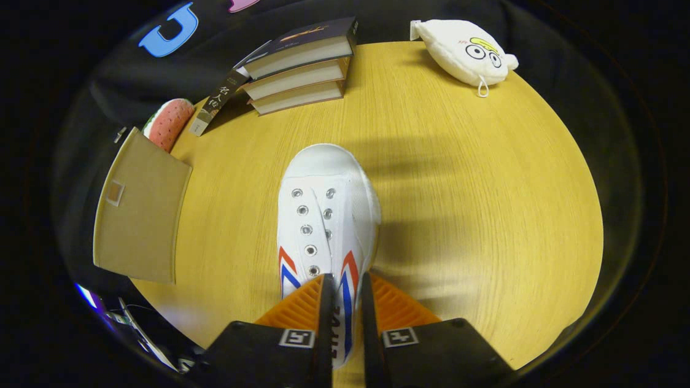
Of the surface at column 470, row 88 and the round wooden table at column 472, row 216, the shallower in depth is the round wooden table at column 472, row 216.
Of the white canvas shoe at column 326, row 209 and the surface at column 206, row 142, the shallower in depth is the white canvas shoe at column 326, row 209.
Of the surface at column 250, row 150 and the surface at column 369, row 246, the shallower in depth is the surface at column 369, row 246.
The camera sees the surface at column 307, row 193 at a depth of 155 mm.
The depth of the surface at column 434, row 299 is 134 mm.
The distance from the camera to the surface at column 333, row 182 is 154 mm.
